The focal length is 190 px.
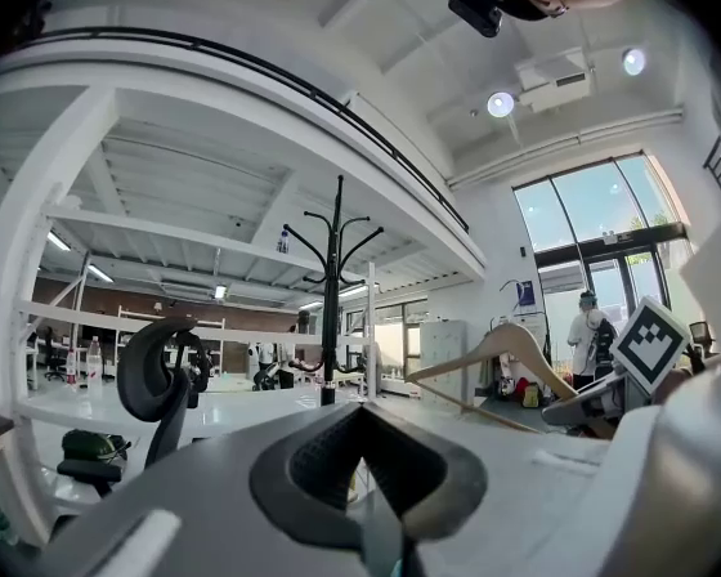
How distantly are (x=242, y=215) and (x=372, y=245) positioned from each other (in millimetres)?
1827

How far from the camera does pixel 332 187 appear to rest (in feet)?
4.828

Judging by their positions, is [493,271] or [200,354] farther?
[493,271]

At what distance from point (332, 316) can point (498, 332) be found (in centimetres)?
49.0

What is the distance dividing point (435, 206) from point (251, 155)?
1.927m

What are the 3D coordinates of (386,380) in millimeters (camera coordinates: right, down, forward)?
(713, 2456, 4821)

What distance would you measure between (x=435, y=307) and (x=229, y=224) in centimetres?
411.6

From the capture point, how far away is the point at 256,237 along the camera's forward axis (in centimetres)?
219.4

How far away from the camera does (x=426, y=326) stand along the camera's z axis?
3942mm

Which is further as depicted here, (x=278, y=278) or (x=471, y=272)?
(x=471, y=272)

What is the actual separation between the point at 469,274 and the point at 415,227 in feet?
6.452

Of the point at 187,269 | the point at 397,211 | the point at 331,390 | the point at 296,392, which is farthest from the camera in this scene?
the point at 397,211

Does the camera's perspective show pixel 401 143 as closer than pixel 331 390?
No

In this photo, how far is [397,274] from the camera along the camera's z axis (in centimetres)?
419.4

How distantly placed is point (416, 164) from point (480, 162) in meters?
1.846

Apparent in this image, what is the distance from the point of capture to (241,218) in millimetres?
2100

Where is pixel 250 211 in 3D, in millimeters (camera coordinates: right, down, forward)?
(-1269, -908, 2017)

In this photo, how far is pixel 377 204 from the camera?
66.00 inches

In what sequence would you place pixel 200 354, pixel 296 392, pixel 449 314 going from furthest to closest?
pixel 449 314 > pixel 296 392 > pixel 200 354

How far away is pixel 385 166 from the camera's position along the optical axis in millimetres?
1562

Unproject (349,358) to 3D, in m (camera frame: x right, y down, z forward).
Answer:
(-0.345, 2.222, 5.880)

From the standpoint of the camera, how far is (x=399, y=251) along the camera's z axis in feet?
9.646

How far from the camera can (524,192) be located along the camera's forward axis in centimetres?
323.3
